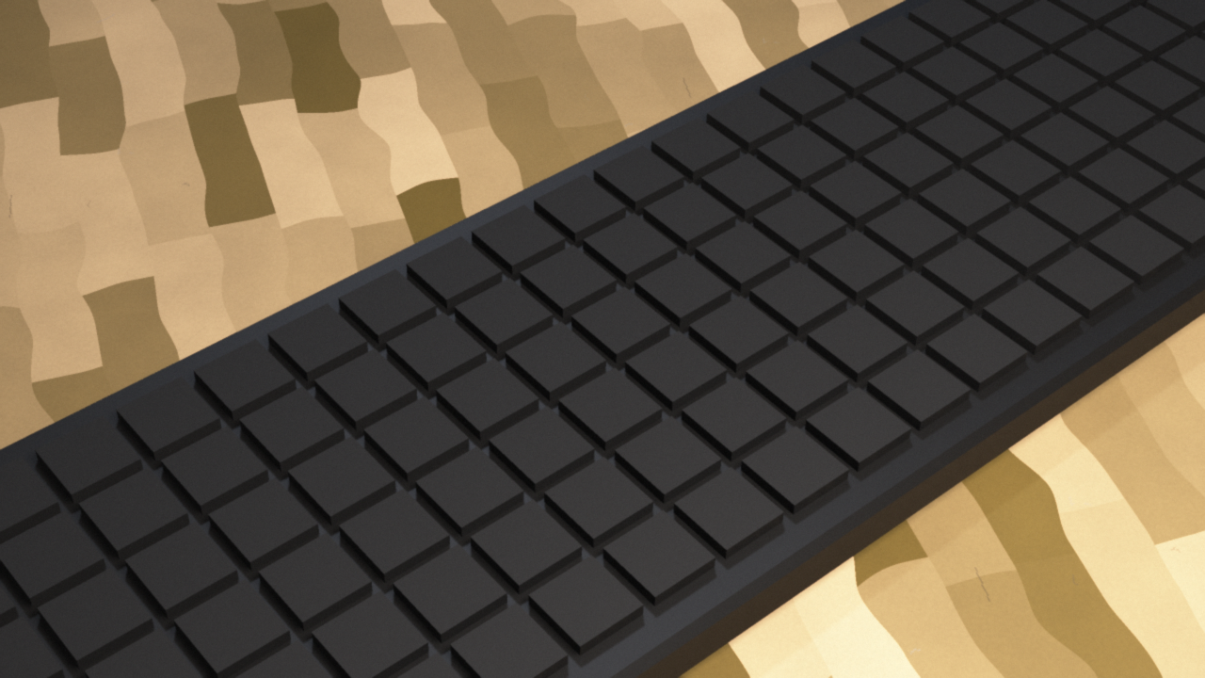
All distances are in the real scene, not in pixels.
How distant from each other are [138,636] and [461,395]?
0.087 m

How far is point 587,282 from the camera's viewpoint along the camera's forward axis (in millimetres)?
423

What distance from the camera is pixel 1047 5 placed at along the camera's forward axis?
51.1cm

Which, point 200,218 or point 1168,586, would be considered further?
point 200,218

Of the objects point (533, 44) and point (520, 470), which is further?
point (533, 44)

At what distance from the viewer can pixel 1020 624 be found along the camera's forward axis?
0.375 meters

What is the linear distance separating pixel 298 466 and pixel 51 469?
0.051m

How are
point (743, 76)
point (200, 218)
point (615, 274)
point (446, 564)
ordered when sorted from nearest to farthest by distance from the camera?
point (446, 564), point (615, 274), point (200, 218), point (743, 76)

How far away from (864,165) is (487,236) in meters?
0.100

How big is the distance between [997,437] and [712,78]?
156mm

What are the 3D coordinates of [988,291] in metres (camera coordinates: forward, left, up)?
(0.424, -0.090, 0.011)

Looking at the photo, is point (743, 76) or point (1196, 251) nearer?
point (1196, 251)

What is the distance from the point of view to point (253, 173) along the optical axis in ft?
1.564

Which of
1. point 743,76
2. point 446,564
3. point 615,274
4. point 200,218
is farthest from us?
point 743,76

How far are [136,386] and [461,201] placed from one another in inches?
4.21

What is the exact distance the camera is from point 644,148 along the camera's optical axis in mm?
460

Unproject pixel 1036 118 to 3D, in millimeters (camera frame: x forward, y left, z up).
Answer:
(475, -113, 58)

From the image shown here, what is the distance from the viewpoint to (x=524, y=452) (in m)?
0.384

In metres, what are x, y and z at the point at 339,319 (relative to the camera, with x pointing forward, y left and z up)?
(0.412, 0.060, 0.004)

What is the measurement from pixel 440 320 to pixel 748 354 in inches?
2.76

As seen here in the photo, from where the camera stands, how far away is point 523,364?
403 millimetres

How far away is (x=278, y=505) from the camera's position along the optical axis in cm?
37.2

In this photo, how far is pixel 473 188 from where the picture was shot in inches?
18.67
